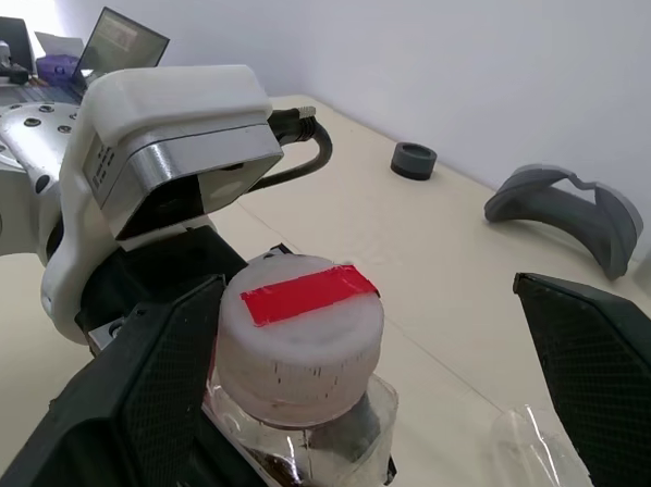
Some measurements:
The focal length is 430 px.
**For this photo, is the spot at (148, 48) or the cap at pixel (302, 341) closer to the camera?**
cap at pixel (302, 341)

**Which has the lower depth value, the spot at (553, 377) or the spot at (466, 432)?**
spot at (553, 377)

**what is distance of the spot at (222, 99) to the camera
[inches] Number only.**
4.2

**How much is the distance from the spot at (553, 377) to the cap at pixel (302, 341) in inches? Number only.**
2.0

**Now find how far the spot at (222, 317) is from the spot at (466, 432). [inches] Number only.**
9.9

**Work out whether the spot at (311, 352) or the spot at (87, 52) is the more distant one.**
spot at (87, 52)

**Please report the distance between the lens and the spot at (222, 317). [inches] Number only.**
3.9

